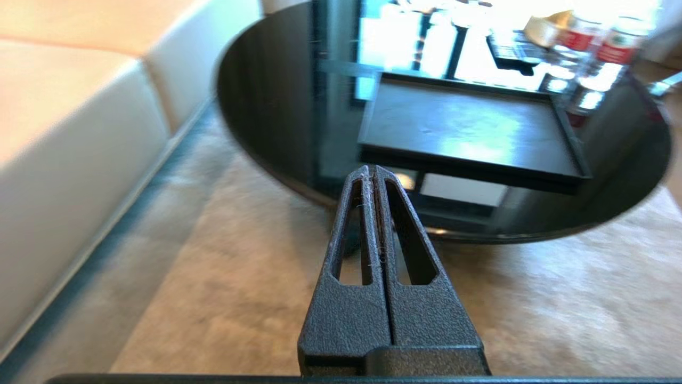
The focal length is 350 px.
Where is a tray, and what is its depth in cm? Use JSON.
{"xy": [448, 127], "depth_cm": 61.4}
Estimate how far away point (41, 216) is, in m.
0.638
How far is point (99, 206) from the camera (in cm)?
78.3
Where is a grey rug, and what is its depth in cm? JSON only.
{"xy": [183, 302], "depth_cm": 84.4}
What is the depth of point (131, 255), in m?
0.933
